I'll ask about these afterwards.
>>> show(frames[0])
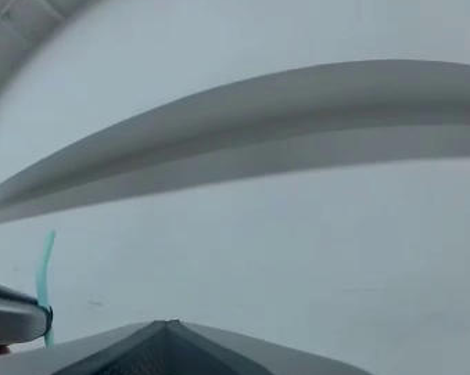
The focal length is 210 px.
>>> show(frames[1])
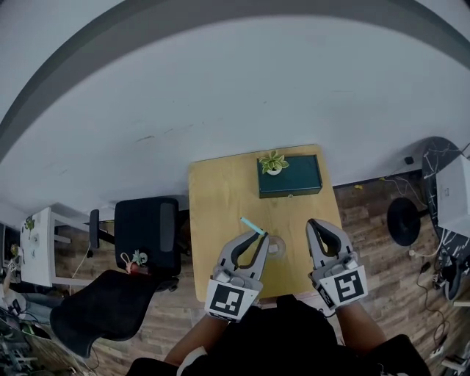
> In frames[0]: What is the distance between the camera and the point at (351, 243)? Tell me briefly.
It's about 0.440 m away.
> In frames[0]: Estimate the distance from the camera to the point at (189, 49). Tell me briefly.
It's 0.517 m away.
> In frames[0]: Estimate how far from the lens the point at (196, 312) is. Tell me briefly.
I'd say 0.445 m.
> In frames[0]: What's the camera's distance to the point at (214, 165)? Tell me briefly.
Maybe 0.562 m.
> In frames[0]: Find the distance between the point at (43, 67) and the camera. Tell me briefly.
0.845 m or so.
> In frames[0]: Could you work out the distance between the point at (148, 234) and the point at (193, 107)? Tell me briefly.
Looks like 0.355 m.
